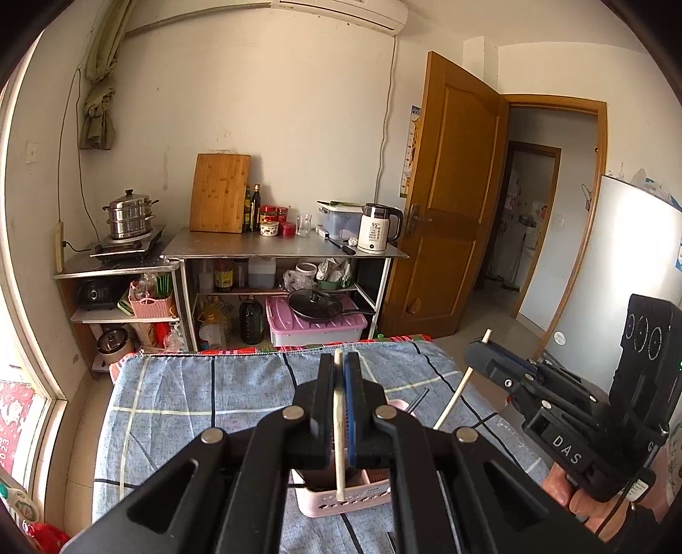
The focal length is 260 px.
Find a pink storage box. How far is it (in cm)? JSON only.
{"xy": [290, 330], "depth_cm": 130.9}
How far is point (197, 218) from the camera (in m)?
1.25
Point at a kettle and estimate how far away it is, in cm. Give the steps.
Pixel: (375, 223)
Edge pixels: (377, 252), (383, 205)
Size in pixels = sqrt((383 - 377)^2 + (252 - 205)^2) = 47 px
True size: about 23.5 cm
Distance from the camera = focal length * true size / size in pixels = 260 * 23.5 / 47 = 130.0 cm
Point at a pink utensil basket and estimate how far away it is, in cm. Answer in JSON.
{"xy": [365, 491], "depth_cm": 24.2}
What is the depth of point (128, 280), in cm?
99.1
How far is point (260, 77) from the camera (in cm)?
105.1
